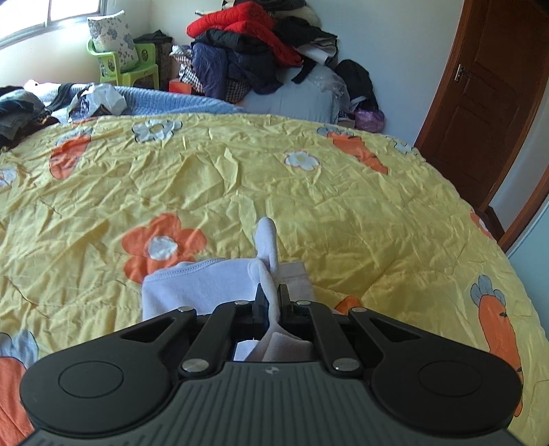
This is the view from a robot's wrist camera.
Input: The spot at (314,30) vs the spot at (475,229), which is nearer the lens?
Output: The spot at (475,229)
Input: The spot at (315,108) vs the spot at (142,93), which is nearer the lens?
Output: The spot at (142,93)
Input: The spot at (258,38) vs the spot at (170,251), which is nearer the lens?
Output: The spot at (170,251)
Input: What distance is the spot at (442,53) from the camera at? Roughly is fine.
Output: Roughly 120 cm
Input: How far apart are the spot at (170,251) and the spot at (258,38) in real space, point to point? Roughly is fine.
Output: Roughly 129 cm
